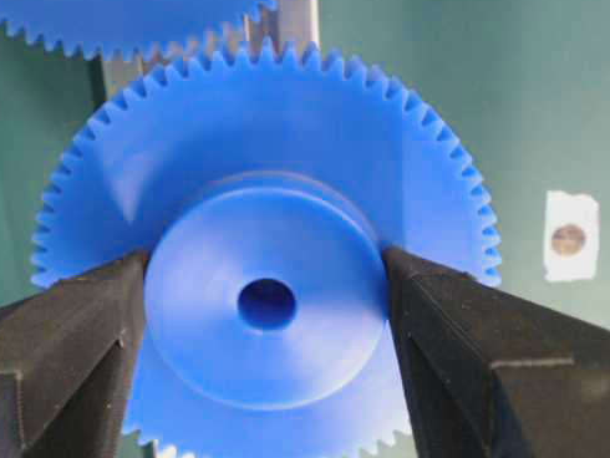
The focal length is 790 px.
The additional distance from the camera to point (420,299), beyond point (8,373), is 3.7cm.
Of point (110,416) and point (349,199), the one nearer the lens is point (110,416).
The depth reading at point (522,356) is 10.0cm.
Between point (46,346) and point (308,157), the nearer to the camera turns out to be point (46,346).
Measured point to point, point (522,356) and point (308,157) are 7.1cm apart.
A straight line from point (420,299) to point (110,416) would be 5.7cm long.
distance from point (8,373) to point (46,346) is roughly 1.0cm
